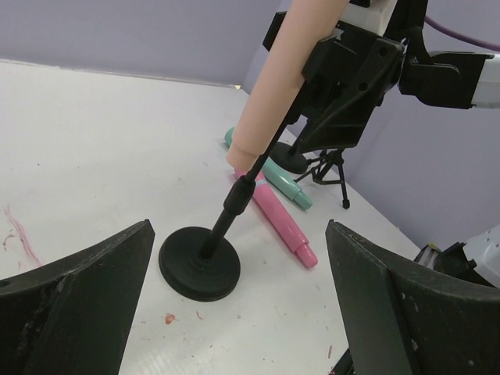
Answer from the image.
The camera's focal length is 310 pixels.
[request] How far are the gripper fingertips from the peach plastic microphone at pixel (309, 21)?
[reply] Looks like 5.6 in.
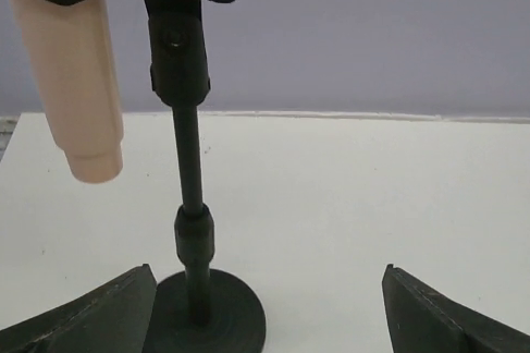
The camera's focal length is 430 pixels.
[request] How far are the gripper fingertips from the peach plastic microphone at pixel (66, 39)?
[reply] Looks like 4.6 in.
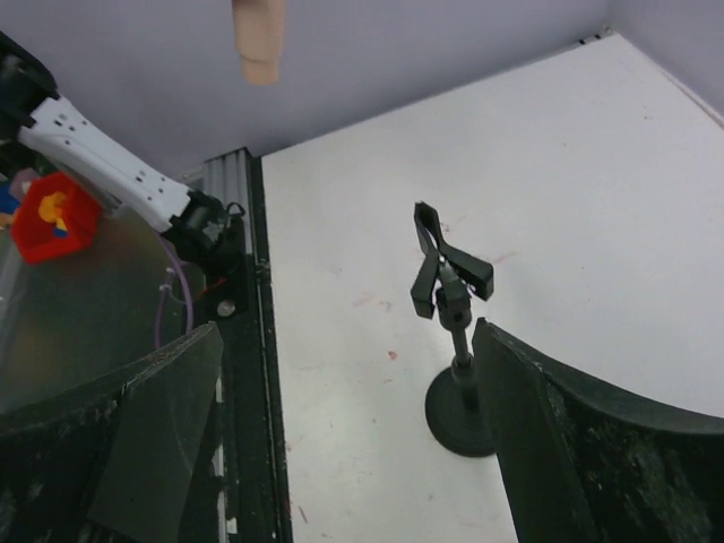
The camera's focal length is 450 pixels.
[request] How far are the gripper fingertips from the peach plastic microphone?
[reply] Looks like 8.3 in.
